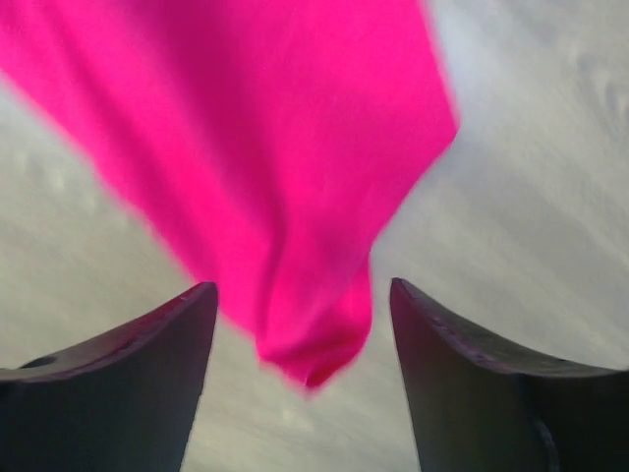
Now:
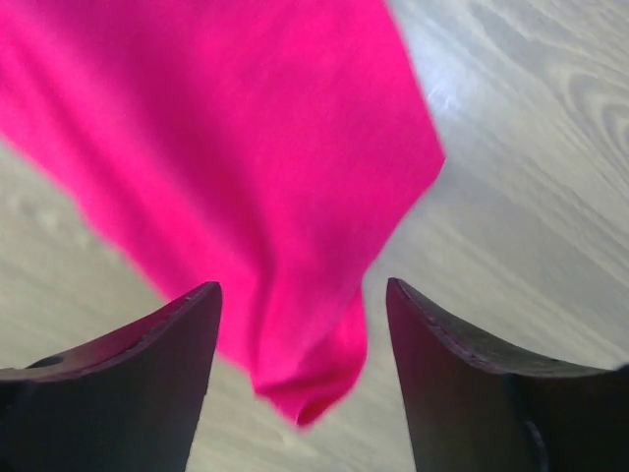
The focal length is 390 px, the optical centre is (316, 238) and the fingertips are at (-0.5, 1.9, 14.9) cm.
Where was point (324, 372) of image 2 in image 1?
[330, 339]
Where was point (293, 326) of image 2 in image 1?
[301, 295]
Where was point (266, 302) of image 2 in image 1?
[277, 268]
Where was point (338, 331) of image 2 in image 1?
[344, 303]
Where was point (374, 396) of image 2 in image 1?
[375, 372]
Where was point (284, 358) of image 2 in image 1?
[291, 325]
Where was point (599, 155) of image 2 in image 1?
[601, 130]
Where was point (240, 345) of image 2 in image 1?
[248, 310]
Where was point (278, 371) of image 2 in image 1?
[285, 336]
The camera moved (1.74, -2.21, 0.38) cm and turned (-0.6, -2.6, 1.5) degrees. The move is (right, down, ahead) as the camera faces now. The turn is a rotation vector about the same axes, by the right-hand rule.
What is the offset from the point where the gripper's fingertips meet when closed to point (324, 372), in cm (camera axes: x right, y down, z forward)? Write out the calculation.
Same point in image 1: (330, 339)
Lens distortion: small
Without the rotation = (330, 339) rotated by (0.6, 2.6, -1.5) degrees = (350, 334)
Disparity in y = 334 - 372 = -38 px
Pixels from centre = 334 - 238 = 96 px
Depth = (focal length * move down - pixels from centre * move ahead) / disparity = (390 * (-2.21) - 96 * 0.38) / (-38) = (-861.9 - 36.48) / (-38) = -898.38 / (-38) = 23.6 cm
Right of the camera = (x - centre x) * depth / focal length = (324 - 316) * 23.6 / 390 = 0.5 cm
Down from the camera = (y - centre y) * depth / focal length = (372 - 238) * 23.6 / 390 = 8.1 cm
Offset = (right, down, depth) - fingertips = (0.5, 8.1, 23.6) - (-0.5, 1.9, 14.9) = (1.0, 6.2, 8.7) cm
Between the fingers? no
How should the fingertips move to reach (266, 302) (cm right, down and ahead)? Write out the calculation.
Same point in image 1: (277, 268)
Lens distortion: small
Without the rotation = (277, 268) rotated by (0.6, 2.6, -1.5) degrees = (296, 265)
Disparity in y = 265 - 302 = -37 px
Pixels from centre = 265 - 238 = 27 px
Depth = (focal length * move down - pixels from centre * move ahead) / disparity = (390 * (-2.21) - 27 * 0.38) / (-37) = (-861.9 - 10.26) / (-37) = -872.16 / (-37) = 23.6 cm
Right of the camera = (x - centre x) * depth / focal length = (266 - 316) * 23.6 / 390 = -3.0 cm
Down from the camera = (y - centre y) * depth / focal length = (302 - 238) * 23.6 / 390 = 3.9 cm
Offset = (right, down, depth) - fingertips = (-3.0, 3.9, 23.6) - (-0.5, 1.9, 14.9) = (-2.5, 2.0, 8.7) cm
Between the fingers? no
